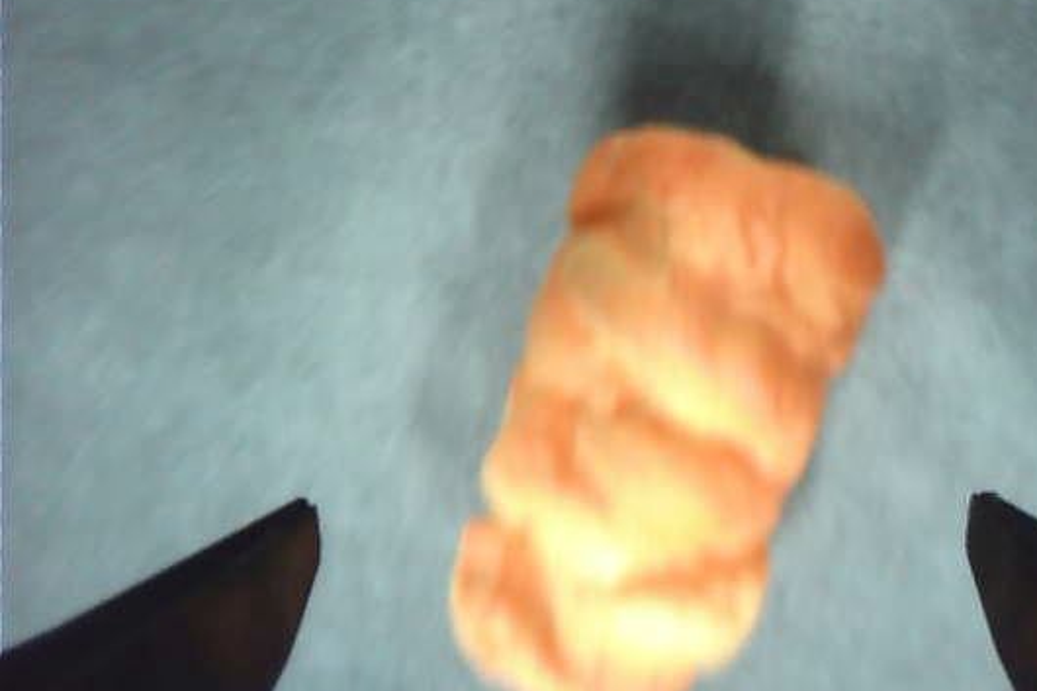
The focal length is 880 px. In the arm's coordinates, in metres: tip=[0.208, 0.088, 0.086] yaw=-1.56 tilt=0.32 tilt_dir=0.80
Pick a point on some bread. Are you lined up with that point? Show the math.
Bread: at (666, 492)
Going straight down, the gripper lands at: (675, 477)
Offset right in the picture ≈ -0.001 m
Offset up in the picture ≈ -0.002 m
Picture right, in the arm's axes = (cos(yaw), sin(yaw)) = (cos(-1.56), sin(-1.56)) = (0.011, -1.000)
Picture up, in the arm's axes = (-sin(yaw), cos(yaw)) = (1.000, 0.011)
Move = offset right × picture right + offset up × picture up = -0.001 × (0.011, -1.000) + (-0.002) × (1.000, 0.011) = (-0.002, 0.001) m
Target = tip + move = (0.208, 0.088) + (-0.002, 0.001) = (0.206, 0.089) m
Length of the move = √((-0.002)² + 0.001²) = 0.002 m
Lined up (within 0.02 m)? 0.002 < 0.02, so yes
